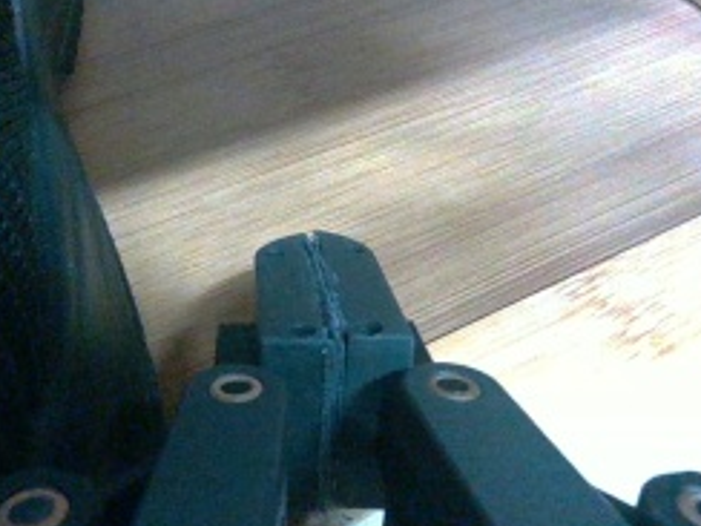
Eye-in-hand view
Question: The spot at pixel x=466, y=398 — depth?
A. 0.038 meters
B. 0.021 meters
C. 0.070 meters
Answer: C.

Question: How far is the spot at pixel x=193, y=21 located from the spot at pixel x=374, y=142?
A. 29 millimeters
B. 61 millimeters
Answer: B.

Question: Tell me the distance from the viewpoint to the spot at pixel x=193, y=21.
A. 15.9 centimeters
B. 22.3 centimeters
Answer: A.

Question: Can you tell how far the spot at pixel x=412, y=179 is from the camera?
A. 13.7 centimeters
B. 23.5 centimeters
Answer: A.

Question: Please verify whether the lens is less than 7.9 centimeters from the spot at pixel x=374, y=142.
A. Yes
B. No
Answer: B.

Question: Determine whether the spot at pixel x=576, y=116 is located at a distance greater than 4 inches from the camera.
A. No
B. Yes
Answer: B.

